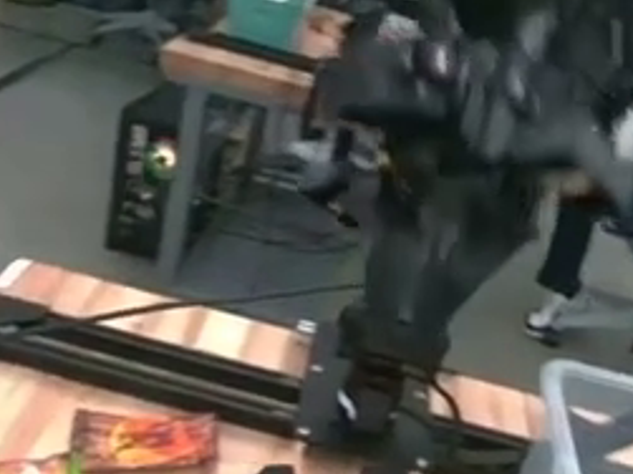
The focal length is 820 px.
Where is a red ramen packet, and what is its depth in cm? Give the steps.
Pixel: (119, 442)
Edge pixels: (71, 441), (215, 441)
Span in pixels = 215 - 71 = 144 px
True span ~ 12.1 cm
Distance = focal length * true span / span in pixels = 820 * 12.1 / 144 = 68.9 cm
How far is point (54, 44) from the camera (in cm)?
478.4
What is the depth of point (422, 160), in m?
0.41
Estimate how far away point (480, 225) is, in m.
0.41
